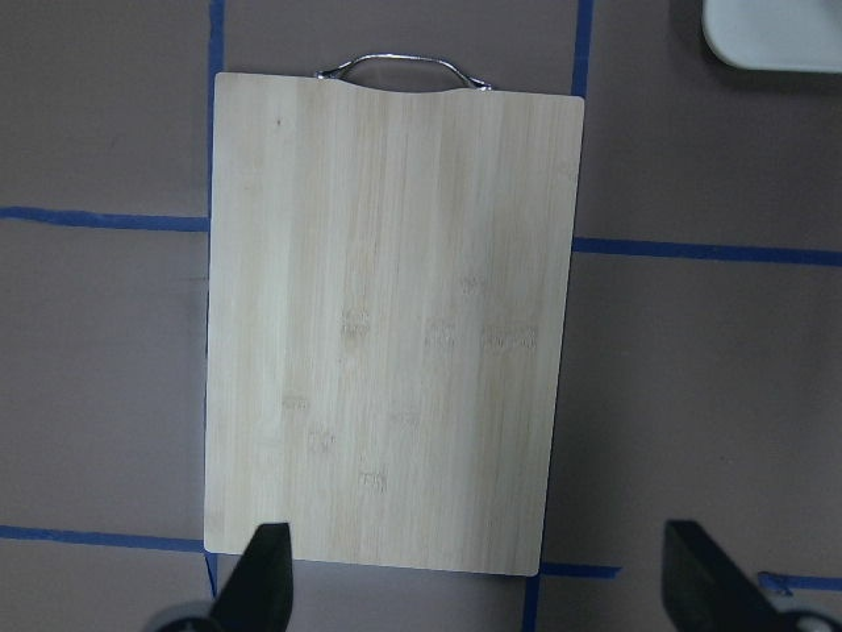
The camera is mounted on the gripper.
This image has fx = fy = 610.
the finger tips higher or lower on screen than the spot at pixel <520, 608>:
higher
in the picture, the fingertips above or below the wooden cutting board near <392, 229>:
below
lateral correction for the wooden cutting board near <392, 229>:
0.04 m left
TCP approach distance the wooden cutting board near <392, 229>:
0.26 m
